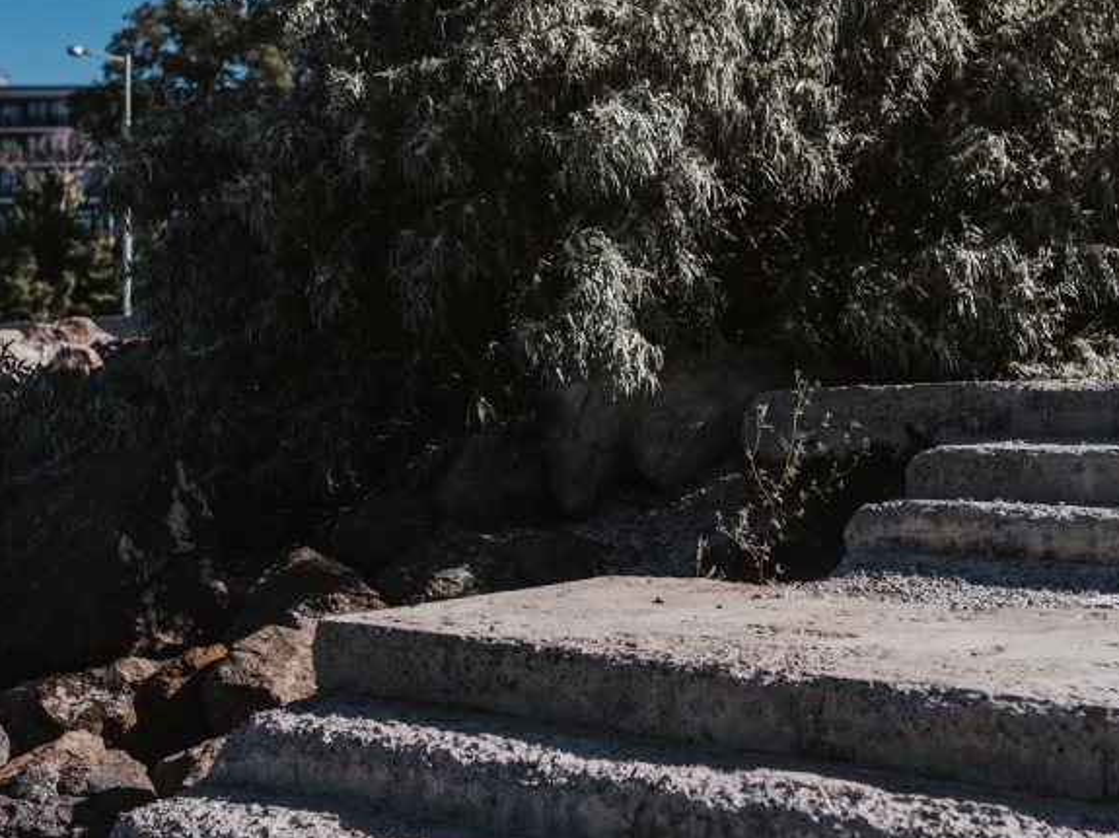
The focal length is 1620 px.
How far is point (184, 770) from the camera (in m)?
4.055
